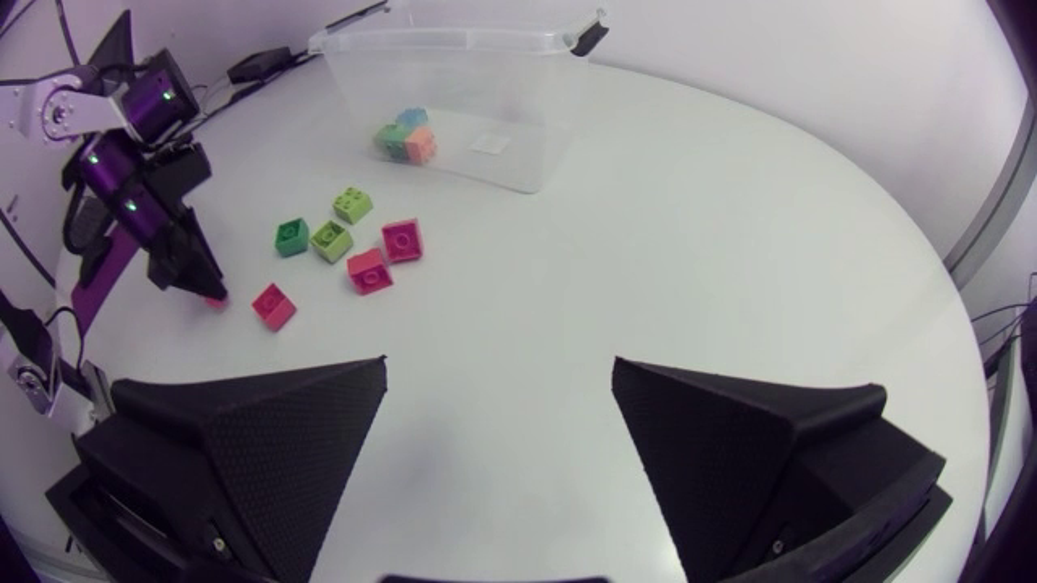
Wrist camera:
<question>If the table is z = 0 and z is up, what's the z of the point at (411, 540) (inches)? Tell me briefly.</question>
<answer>It's 0.0 inches up.</answer>
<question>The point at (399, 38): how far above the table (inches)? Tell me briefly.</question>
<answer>It's 6.8 inches up.</answer>
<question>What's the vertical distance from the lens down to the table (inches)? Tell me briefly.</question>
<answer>The camera is at 9.9 inches.</answer>
